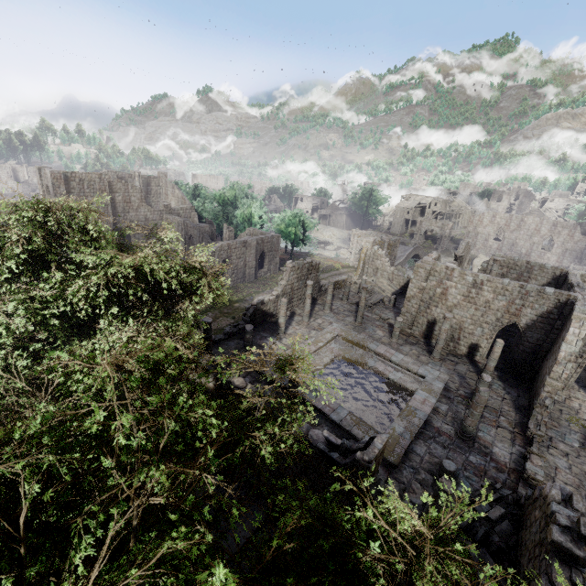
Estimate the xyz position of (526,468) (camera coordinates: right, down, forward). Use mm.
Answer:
(11103, 8355, 13961)

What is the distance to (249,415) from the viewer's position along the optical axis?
37.1 feet

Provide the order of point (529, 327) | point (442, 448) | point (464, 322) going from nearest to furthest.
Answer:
1. point (442, 448)
2. point (529, 327)
3. point (464, 322)

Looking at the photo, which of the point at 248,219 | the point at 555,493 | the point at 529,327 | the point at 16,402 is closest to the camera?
the point at 16,402

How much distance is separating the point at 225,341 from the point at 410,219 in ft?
235

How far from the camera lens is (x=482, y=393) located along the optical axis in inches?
588

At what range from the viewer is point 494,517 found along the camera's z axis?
11.8 m

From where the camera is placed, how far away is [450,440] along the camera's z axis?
627 inches

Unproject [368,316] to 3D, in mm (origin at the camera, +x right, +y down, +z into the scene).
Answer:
(7549, 2333, 29281)

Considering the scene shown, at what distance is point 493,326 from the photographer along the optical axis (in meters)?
22.7

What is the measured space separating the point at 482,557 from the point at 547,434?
10.4m

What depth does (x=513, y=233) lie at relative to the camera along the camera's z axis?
59.8 meters

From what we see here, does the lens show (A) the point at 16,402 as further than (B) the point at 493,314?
No

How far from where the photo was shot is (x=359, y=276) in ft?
125

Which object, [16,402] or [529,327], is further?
[529,327]

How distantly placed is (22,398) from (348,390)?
640 inches

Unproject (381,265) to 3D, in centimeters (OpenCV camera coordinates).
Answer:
(1132, -346, 3753)

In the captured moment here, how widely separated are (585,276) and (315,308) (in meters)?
23.8

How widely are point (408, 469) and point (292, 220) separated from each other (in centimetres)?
3927

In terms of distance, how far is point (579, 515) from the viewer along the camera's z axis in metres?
8.84

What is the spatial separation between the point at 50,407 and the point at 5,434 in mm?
5324

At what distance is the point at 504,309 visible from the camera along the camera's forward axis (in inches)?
863

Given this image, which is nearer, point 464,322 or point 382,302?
point 464,322
